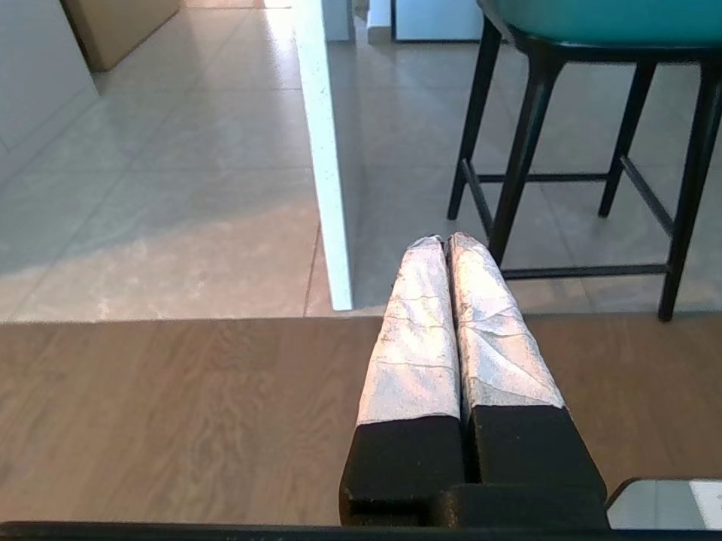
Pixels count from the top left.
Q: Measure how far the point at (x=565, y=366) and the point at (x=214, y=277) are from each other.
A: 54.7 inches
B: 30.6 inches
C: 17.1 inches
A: B
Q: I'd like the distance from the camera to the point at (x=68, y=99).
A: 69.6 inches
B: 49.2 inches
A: A
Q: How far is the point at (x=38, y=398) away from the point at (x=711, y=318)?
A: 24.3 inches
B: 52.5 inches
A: B
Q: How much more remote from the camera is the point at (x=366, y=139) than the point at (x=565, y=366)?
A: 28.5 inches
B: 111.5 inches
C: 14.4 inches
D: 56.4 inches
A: A
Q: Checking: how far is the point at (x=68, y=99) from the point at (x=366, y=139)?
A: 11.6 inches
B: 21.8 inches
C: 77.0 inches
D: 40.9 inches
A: D
